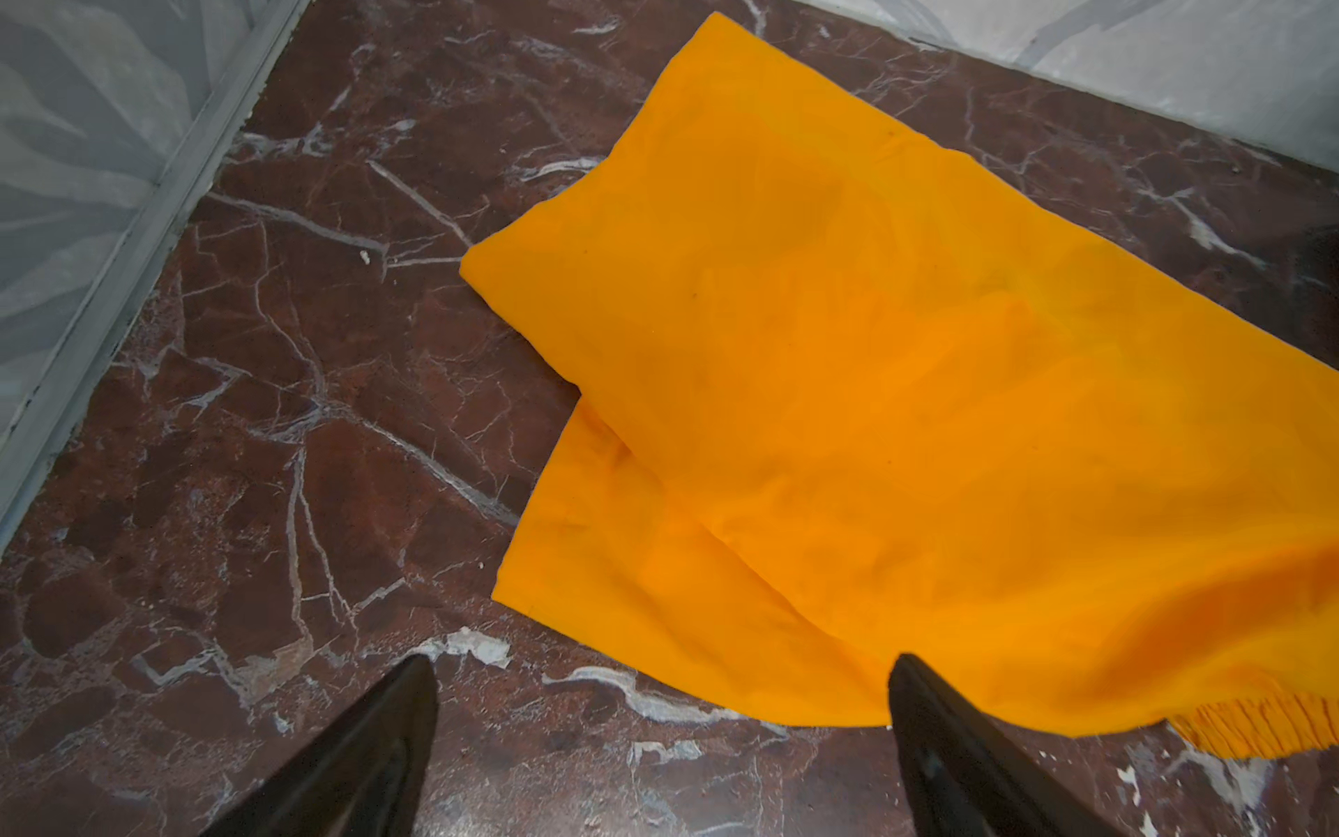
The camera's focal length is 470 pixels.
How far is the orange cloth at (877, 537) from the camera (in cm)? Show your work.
Actual size ≈ 30.5 cm
Opposite edges: (773, 720), (1059, 219)
Apparent size = √((1059 − 773)² + (720 − 219)²) = 577 px
Depth = focal length × actual size ÷ apparent size = 470 × 30.5 ÷ 577 = 24.8 cm
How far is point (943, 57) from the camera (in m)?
0.374
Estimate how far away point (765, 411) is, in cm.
26.3
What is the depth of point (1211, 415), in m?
0.223
